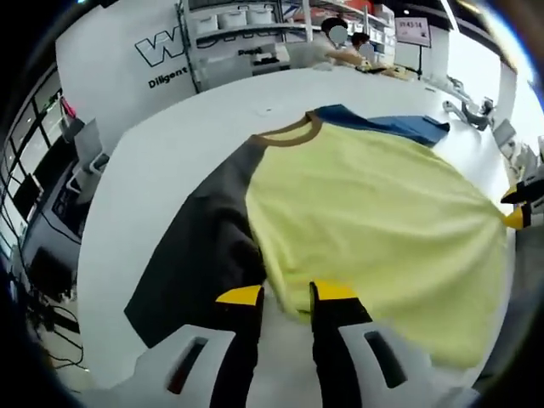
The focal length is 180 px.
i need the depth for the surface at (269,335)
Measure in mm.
109mm
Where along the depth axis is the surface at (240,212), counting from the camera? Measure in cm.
15.2cm
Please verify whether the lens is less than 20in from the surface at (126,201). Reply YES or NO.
YES
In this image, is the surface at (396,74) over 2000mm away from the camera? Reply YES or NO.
NO
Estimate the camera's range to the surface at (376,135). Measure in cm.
25.3cm
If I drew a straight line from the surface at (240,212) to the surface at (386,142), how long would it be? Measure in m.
0.250m
